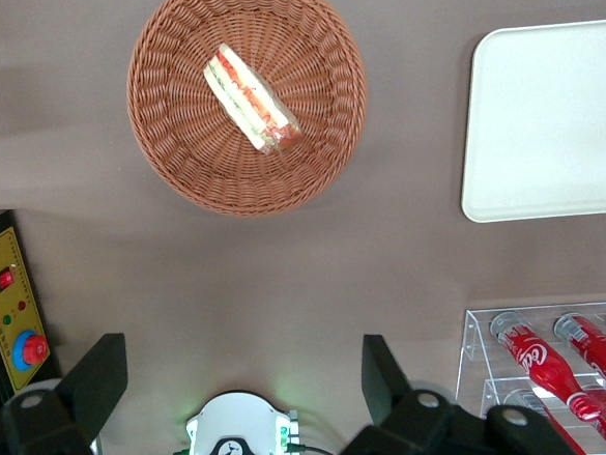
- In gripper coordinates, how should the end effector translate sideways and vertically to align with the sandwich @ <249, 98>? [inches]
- 0.7 inches to the left and 5.1 inches up
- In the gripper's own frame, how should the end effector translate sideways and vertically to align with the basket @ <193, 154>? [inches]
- 4.0 inches to the left and 2.5 inches up
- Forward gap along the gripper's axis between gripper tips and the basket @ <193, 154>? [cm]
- 40.8 centimeters
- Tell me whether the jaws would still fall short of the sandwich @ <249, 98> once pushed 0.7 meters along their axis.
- no
